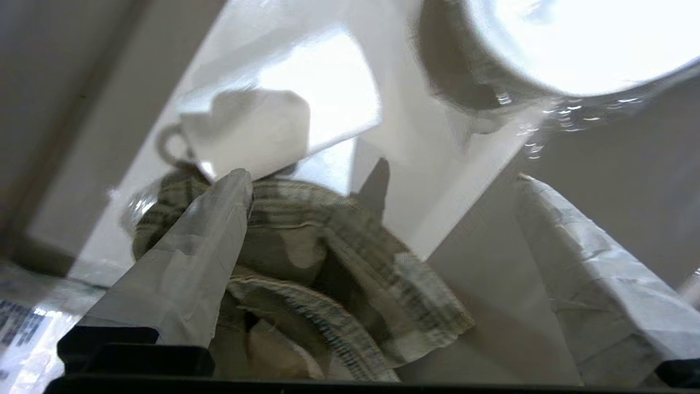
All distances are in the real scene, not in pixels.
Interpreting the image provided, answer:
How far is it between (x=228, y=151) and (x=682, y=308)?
0.18m

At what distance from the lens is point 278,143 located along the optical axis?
0.619 ft

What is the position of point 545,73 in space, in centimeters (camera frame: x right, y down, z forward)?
(10.3, -6.7, 18.4)

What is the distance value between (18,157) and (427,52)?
0.27 m

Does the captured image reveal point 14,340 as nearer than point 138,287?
No

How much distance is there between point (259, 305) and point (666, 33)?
0.26m

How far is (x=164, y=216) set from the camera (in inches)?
8.05

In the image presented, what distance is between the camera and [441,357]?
24.4 centimetres

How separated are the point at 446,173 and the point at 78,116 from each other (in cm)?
25.5

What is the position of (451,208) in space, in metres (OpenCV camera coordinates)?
(0.086, 0.007, 0.299)

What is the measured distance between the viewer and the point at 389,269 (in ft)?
0.71

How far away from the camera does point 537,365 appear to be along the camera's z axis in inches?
7.91

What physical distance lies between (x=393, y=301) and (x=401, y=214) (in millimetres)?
86

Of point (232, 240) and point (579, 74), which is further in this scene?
point (579, 74)

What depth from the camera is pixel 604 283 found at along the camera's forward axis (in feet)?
0.28

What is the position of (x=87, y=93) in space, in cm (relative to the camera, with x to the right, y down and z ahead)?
(-15.7, -6.4, 21.1)

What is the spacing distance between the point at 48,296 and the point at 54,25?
162mm

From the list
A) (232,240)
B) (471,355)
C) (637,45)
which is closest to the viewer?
(232,240)

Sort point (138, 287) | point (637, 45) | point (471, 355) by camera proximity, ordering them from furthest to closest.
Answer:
point (471, 355), point (637, 45), point (138, 287)

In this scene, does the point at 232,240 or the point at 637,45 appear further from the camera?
the point at 637,45

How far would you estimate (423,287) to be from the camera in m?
0.22

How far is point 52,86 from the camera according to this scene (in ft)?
0.67

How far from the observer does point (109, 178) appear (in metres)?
0.23
